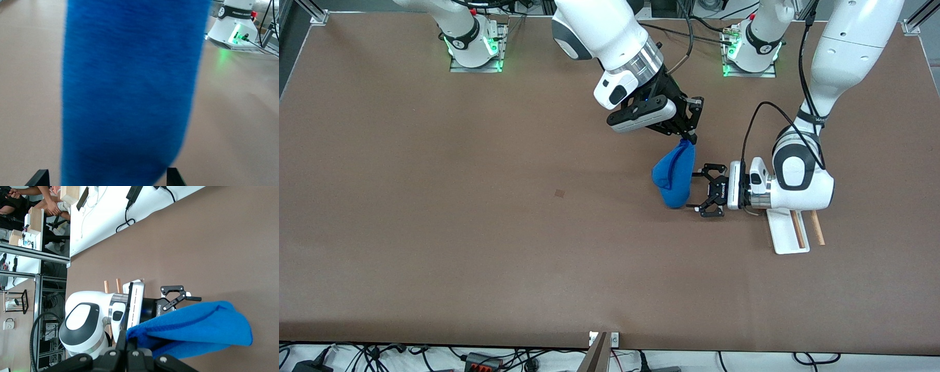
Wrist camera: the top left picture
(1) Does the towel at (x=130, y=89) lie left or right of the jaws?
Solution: right
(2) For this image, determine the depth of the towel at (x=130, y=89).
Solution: 122 mm
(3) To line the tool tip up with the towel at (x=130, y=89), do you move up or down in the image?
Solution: up
